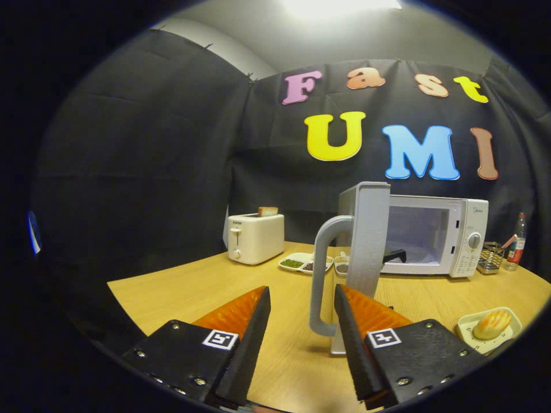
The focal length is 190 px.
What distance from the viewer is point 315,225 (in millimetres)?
841

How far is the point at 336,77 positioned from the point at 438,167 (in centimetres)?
81.3

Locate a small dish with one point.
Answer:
(491, 326)

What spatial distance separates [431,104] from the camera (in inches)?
20.93

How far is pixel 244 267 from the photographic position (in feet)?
1.77

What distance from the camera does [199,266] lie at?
528 mm

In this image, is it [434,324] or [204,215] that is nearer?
[434,324]

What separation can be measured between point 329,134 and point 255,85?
775mm

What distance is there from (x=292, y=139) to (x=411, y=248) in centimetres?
78.7

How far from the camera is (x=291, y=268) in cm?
49.3

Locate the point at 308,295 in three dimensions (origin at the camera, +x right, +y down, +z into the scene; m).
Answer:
(0.064, 0.217, 0.353)

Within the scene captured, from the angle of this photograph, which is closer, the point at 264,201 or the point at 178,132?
the point at 178,132

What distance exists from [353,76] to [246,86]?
70.0cm

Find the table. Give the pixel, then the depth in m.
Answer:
(190, 287), 0.383 m

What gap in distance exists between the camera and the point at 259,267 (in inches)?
21.12

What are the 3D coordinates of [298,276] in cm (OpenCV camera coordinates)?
(5.6, 20.9, 45.8)

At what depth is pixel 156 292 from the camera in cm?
32.9

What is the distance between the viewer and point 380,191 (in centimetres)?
12.7

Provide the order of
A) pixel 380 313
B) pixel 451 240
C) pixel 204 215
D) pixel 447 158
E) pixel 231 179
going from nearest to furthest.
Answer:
pixel 380 313, pixel 451 240, pixel 447 158, pixel 204 215, pixel 231 179
